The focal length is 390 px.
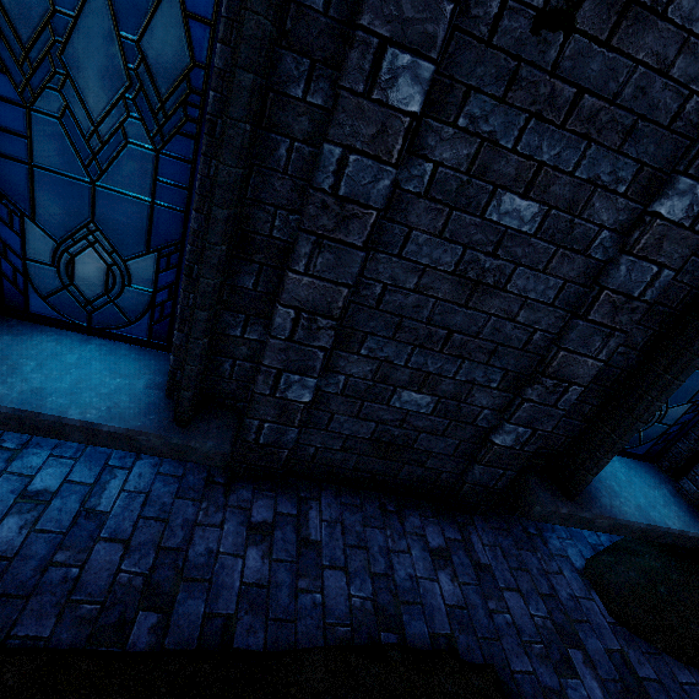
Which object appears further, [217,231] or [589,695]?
[589,695]

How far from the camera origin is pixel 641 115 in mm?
2178

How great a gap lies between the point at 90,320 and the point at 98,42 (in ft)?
5.81

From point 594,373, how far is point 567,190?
1.41m

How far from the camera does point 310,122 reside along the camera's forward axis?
203 centimetres

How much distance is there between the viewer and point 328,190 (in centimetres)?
215

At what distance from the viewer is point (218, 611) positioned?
2.37 metres

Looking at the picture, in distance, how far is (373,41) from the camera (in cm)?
183

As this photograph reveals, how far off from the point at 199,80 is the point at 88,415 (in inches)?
84.4

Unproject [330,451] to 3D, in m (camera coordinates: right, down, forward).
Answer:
(-0.16, 0.85, 3.29)

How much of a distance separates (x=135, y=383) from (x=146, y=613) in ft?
4.72

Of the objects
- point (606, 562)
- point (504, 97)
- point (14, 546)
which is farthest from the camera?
point (606, 562)

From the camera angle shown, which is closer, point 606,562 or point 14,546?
point 14,546

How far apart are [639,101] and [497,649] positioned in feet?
11.5

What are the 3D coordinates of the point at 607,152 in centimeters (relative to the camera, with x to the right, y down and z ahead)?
(146, -112, 226)

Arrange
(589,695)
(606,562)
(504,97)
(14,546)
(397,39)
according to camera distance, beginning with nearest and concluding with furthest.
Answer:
(397,39)
(504,97)
(14,546)
(589,695)
(606,562)

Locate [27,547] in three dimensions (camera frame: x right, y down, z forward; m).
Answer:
(-1.92, 1.18, 2.29)

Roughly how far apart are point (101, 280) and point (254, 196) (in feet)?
4.62

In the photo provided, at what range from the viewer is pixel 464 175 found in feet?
7.37

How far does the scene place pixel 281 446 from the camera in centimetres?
311

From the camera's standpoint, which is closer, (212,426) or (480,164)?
(480,164)

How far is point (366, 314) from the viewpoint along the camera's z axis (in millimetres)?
2647

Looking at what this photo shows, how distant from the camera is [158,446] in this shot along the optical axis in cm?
258
